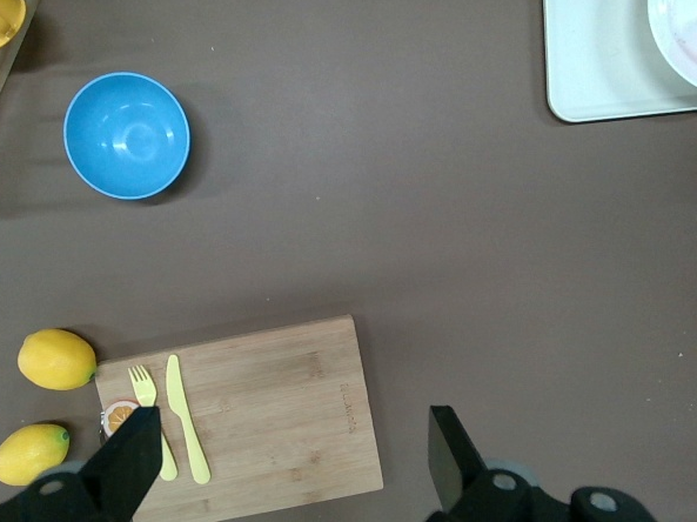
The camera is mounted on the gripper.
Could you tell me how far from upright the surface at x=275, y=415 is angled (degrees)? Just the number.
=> 90
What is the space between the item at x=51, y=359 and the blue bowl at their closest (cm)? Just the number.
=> 17
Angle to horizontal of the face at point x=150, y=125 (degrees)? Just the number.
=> 11
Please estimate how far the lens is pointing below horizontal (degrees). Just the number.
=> 80
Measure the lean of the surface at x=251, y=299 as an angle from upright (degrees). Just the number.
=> 90
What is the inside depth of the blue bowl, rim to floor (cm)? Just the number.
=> 4
